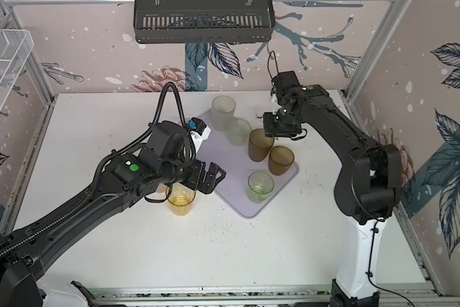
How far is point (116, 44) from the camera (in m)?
1.102
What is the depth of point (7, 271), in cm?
40.0
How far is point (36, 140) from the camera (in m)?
1.156
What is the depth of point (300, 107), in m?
0.703
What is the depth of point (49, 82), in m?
1.226
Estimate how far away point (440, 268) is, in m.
0.844
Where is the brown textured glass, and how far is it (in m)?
(281, 157), 0.996 m
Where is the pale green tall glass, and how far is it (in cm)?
(224, 106), 105.5 cm
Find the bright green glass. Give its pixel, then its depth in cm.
(260, 185), 95.8 cm
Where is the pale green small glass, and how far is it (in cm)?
(239, 130), 107.6 cm
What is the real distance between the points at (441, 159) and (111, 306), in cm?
90.9
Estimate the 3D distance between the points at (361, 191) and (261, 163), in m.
0.474
